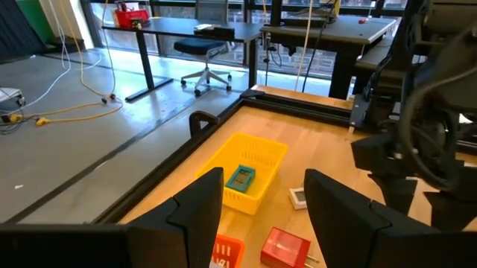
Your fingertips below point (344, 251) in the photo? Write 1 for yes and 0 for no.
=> 0.
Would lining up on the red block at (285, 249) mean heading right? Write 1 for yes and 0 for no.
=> 1
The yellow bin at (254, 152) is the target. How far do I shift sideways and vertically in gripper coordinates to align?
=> Right: 17 millimeters; down: 143 millimeters.
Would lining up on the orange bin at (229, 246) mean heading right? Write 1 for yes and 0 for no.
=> 0
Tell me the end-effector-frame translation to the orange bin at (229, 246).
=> Left: 25 millimeters; down: 171 millimeters; forward: 133 millimeters.
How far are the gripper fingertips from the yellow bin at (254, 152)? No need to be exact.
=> 384 millimeters.
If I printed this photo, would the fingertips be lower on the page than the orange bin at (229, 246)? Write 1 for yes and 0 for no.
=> 0.
